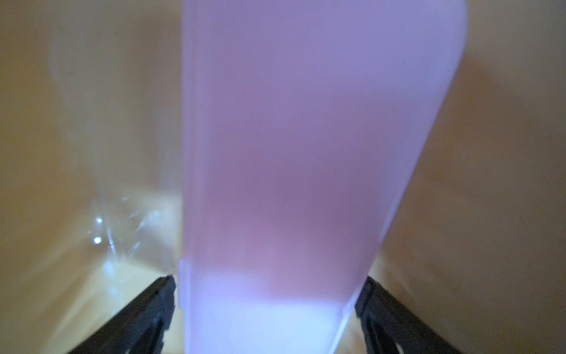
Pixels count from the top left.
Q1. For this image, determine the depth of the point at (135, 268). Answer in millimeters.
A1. 96

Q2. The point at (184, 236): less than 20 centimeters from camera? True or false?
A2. true

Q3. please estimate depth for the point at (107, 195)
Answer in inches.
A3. 3.2

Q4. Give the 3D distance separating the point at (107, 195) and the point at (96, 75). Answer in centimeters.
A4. 4.3

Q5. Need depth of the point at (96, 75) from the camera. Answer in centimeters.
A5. 6.5

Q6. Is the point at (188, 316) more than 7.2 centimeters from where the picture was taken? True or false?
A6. true

